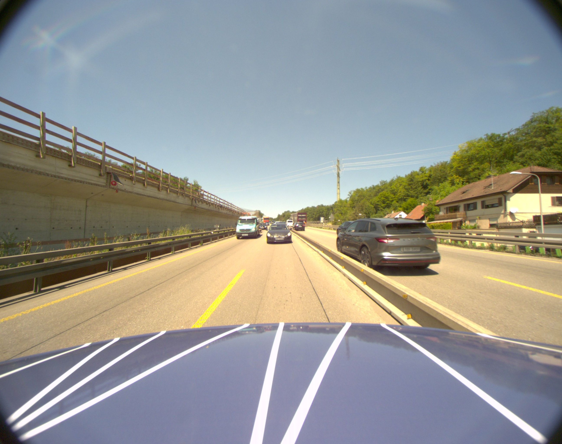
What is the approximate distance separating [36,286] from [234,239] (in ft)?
50.4

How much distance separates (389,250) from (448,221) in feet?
122

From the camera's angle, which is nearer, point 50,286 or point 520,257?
point 50,286

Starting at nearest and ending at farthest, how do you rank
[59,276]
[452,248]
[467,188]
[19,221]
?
[452,248] → [59,276] → [19,221] → [467,188]

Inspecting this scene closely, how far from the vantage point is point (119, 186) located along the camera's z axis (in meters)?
10.4

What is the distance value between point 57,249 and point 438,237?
46.3 feet

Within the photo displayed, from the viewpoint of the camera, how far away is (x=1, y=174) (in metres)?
6.40

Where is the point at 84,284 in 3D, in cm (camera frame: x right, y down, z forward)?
(-585, 178, 583)

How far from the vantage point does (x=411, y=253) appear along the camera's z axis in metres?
3.86

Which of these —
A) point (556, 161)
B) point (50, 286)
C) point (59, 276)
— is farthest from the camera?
point (556, 161)

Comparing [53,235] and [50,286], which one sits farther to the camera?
[53,235]

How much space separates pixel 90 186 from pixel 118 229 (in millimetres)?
3716

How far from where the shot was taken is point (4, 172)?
6.45 m

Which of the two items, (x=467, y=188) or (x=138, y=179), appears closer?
(x=138, y=179)

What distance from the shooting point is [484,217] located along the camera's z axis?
96.7ft

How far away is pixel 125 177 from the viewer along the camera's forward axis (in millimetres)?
11466

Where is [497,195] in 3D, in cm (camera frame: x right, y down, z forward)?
(3008, -395, 2755)

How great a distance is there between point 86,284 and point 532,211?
44013mm

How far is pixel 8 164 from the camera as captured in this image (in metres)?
6.50

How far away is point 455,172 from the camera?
2865 inches

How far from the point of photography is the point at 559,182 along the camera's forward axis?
26.1m

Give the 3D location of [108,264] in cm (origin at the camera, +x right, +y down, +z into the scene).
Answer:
(-561, 129, 637)

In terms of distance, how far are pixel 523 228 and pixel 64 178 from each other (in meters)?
40.6
